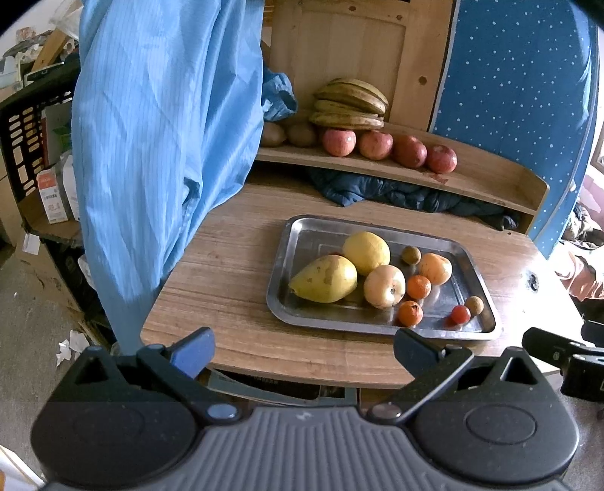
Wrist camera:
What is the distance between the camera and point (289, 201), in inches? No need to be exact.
19 inches

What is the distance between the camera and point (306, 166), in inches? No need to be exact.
20 inches

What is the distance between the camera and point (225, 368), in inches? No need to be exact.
10 inches

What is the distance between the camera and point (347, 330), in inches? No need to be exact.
11 inches

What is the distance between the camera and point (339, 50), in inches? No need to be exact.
17 inches

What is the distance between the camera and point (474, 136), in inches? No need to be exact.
20 inches

